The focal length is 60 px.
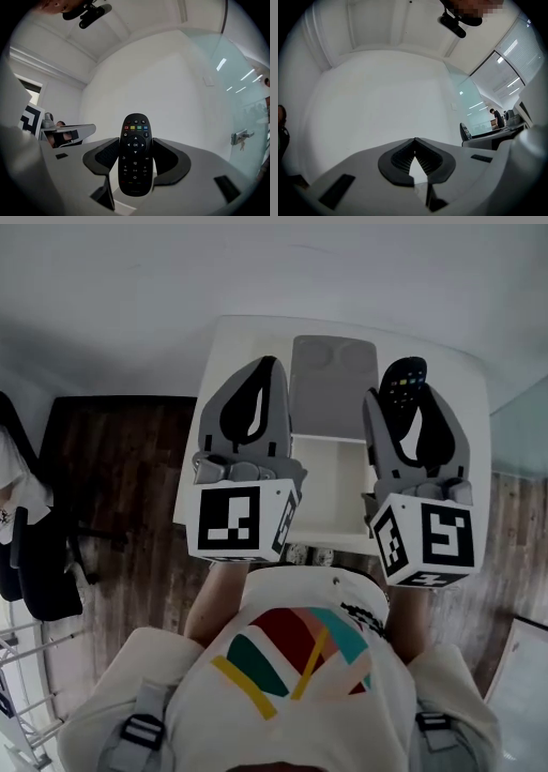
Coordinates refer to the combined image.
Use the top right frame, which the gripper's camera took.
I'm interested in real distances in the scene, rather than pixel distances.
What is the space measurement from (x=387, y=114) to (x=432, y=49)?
2454 mm

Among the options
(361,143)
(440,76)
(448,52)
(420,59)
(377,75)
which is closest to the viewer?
(361,143)

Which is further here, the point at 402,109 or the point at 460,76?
the point at 460,76

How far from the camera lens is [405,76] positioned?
712 millimetres

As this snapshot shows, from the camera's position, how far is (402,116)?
0.522m

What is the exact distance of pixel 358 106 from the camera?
0.461 metres

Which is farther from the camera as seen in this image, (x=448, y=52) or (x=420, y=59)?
(x=448, y=52)

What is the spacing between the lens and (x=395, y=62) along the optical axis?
30.92 inches

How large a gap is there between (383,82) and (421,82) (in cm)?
43.0

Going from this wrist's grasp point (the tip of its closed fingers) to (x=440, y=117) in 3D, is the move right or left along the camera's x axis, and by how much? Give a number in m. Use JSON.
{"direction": "right", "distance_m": 0.260}

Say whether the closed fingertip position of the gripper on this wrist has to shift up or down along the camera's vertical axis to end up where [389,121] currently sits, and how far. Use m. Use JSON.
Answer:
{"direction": "down", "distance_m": 0.059}

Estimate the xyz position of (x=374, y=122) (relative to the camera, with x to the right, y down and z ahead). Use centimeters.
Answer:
(-30.6, 11.9, 45.1)

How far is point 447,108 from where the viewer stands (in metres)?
0.668

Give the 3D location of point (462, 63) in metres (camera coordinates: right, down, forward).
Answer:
(1.389, -1.255, 1.304)

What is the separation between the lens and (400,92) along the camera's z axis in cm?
60.7

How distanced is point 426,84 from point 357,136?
0.849 metres

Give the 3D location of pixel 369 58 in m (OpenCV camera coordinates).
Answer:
(-0.687, -0.758, 0.725)

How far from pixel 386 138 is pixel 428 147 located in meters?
0.464

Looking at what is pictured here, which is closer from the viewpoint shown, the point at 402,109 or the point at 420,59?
the point at 402,109

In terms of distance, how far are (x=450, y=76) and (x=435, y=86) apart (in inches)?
14.48

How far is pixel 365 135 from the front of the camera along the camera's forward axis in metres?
0.396

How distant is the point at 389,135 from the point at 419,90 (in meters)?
0.516

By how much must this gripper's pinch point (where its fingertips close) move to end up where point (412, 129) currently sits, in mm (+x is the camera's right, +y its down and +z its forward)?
(-18, 126, 389)

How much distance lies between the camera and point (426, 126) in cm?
53.6

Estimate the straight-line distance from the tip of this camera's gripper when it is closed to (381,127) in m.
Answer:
0.437

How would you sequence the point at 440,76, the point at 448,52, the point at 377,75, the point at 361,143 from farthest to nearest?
1. the point at 448,52
2. the point at 440,76
3. the point at 377,75
4. the point at 361,143

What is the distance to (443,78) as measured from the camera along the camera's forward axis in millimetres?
883
